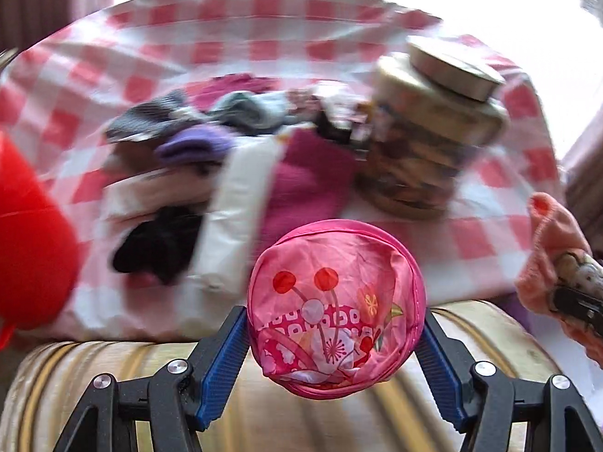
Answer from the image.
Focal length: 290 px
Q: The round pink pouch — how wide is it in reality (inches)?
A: 2.7 inches.
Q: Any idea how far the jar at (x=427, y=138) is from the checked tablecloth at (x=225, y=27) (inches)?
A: 19.1 inches.
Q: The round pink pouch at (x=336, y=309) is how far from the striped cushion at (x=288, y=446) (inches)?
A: 3.4 inches.
